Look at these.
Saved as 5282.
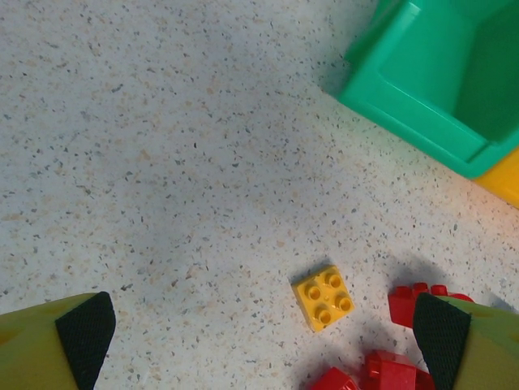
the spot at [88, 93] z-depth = 19 cm.
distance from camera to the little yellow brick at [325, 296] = 20 cm.
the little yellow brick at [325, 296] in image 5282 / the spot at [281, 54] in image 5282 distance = 17 cm.
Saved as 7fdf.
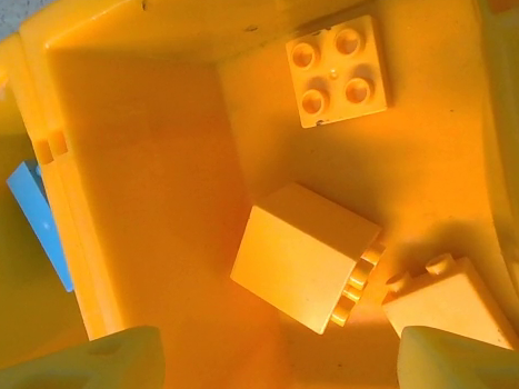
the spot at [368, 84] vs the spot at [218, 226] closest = The spot at [368, 84].
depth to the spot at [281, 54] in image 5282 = 23 cm.
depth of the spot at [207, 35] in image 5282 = 22 cm.
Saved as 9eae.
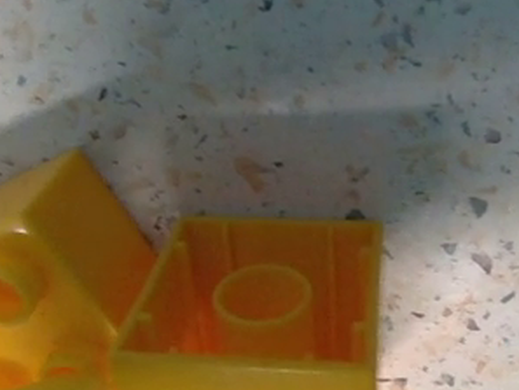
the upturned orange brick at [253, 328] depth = 9 cm.
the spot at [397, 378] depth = 12 cm.
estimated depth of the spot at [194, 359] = 8 cm.
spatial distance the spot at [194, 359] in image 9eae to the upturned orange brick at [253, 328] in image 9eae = 1 cm.
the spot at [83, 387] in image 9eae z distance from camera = 9 cm.
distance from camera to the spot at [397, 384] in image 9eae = 12 cm.
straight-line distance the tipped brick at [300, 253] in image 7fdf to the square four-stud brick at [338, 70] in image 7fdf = 6 cm.
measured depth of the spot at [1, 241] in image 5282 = 16 cm.
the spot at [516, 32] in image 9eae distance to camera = 8 cm.
